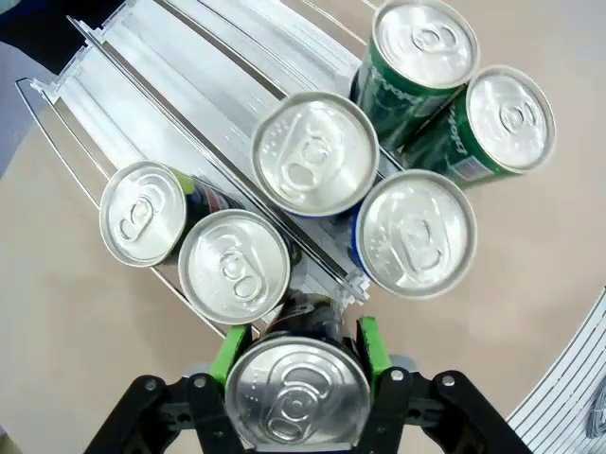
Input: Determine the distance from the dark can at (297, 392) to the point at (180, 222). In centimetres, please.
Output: 9
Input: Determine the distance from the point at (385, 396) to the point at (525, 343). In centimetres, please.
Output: 27
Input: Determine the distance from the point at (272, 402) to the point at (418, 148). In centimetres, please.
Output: 18
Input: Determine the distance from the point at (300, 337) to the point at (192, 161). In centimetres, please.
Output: 21
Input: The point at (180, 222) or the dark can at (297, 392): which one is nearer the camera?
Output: dark can at (297, 392)
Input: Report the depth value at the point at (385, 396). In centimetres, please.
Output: 9
